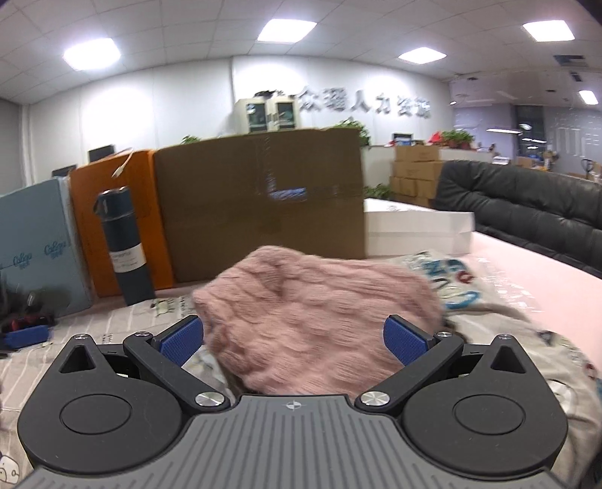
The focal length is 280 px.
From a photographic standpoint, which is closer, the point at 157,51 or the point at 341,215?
the point at 341,215

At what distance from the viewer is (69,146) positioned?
114.12 inches

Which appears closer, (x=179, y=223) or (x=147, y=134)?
(x=179, y=223)

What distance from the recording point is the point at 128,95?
3.06 metres

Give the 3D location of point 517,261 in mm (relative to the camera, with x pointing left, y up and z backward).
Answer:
(-495, -27, -471)

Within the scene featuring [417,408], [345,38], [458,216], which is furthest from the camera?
[345,38]

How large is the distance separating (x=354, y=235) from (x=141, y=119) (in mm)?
3956

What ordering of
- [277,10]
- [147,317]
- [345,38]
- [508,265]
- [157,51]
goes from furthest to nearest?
1. [345,38]
2. [157,51]
3. [277,10]
4. [508,265]
5. [147,317]

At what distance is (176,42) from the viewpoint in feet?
8.36

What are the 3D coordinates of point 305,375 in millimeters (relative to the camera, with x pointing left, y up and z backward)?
(-8, -80, -165)

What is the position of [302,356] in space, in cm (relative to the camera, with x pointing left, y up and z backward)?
(-0.7, -7.2, -18.0)

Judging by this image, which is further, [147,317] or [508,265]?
[508,265]

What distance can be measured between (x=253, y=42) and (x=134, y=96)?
1.83 m

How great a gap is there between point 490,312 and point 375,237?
33.7cm

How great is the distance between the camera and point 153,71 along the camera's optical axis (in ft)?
10.14

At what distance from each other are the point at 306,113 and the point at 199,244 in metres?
4.11

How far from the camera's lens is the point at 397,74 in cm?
434.2

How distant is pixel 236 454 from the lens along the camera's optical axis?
0.04m

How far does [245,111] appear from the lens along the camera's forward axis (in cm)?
342.9

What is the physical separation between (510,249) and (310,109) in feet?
13.63

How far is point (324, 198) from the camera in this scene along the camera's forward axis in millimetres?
543

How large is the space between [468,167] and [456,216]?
127.0cm

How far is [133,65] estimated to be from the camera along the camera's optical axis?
9.155ft
